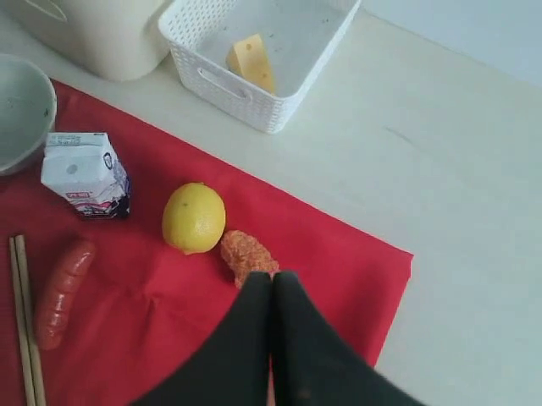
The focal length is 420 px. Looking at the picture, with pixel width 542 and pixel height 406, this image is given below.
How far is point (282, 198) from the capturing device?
0.42 m

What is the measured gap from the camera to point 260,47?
0.45m

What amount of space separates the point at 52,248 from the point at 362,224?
11.80 inches

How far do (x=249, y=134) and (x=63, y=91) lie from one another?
200 mm

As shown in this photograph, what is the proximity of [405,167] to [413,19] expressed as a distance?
18.6cm

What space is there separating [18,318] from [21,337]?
16 millimetres

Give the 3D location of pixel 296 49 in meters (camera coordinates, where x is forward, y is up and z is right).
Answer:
(0.492, 0.161, 0.032)

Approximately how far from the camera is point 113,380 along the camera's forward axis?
359 mm

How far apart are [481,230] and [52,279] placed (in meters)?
0.41

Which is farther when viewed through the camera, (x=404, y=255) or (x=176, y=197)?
(x=404, y=255)

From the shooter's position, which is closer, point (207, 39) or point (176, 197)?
point (176, 197)

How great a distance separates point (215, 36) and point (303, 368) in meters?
0.47

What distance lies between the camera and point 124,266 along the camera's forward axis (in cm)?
39.2

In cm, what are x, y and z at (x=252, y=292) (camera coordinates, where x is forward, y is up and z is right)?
(10.1, -2.6, -0.4)

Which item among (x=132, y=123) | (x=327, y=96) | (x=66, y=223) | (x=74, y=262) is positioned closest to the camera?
(x=74, y=262)

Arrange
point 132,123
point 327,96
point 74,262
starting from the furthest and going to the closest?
point 327,96
point 132,123
point 74,262

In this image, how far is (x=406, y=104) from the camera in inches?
19.01

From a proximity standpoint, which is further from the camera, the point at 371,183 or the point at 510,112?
the point at 510,112

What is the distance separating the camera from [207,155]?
430 mm

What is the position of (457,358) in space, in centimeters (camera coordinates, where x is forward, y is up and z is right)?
(39.0, -15.9, 17.4)

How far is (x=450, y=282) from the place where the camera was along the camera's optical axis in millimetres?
414

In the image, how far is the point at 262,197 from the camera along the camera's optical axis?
0.42 metres

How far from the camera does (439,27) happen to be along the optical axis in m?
0.49
